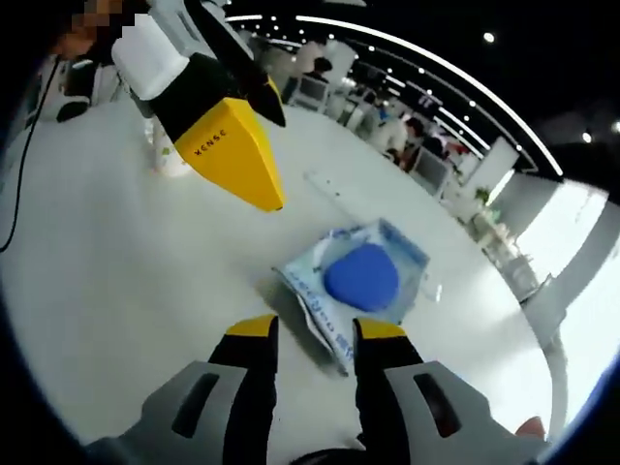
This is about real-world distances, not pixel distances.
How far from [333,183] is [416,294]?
0.783ft

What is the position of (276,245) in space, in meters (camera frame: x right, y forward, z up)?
(-0.037, 0.203, -0.017)

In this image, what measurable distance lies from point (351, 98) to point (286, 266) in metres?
3.534

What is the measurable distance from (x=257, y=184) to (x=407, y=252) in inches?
9.77

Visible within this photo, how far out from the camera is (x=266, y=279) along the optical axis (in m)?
0.170

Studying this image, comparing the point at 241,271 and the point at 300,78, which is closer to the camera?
the point at 241,271

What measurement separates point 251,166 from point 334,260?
0.531ft

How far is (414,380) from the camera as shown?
5.1 centimetres

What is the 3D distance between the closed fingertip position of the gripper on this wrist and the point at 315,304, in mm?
24

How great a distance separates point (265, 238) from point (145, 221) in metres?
0.124

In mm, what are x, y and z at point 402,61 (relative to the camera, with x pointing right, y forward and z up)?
(2189, 3467, 4129)

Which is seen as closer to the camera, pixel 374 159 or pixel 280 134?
pixel 280 134

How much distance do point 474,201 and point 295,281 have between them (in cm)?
327.7

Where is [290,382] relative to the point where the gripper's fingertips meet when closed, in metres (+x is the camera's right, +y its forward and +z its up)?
(-0.028, -0.013, -0.053)

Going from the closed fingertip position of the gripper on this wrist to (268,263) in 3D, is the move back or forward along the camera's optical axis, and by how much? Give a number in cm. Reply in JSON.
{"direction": "forward", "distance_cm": 5.6}

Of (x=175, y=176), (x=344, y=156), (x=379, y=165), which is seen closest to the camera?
(x=175, y=176)

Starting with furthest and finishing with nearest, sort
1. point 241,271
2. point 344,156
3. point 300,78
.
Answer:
point 300,78 > point 344,156 > point 241,271

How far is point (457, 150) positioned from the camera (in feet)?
13.702

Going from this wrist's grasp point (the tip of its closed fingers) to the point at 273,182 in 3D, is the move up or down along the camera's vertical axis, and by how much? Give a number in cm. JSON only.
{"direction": "up", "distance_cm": 7.2}

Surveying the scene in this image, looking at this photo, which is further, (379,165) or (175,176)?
(379,165)

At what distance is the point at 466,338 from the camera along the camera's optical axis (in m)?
0.226

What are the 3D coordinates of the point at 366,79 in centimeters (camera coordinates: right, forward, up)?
(82.5, 253.0, 232.5)

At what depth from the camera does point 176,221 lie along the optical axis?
0.536 feet

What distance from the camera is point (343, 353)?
13.1cm

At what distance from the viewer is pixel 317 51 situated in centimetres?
222.8

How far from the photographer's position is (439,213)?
2.021 ft

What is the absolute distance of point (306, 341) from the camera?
0.144 metres
